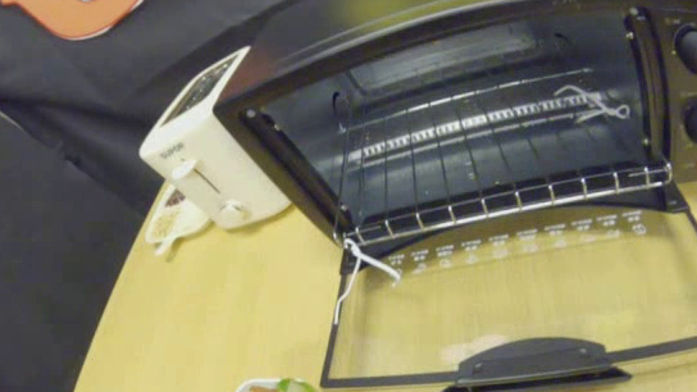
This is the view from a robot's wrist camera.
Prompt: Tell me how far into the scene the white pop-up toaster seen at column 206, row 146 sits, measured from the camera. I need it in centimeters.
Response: 38.4

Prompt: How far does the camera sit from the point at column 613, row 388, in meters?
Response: 0.182

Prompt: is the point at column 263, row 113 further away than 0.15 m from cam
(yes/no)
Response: Yes.

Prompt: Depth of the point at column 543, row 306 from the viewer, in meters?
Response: 0.245

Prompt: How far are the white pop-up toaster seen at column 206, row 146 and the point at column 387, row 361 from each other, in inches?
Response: 10.7

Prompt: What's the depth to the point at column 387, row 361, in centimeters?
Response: 26.3

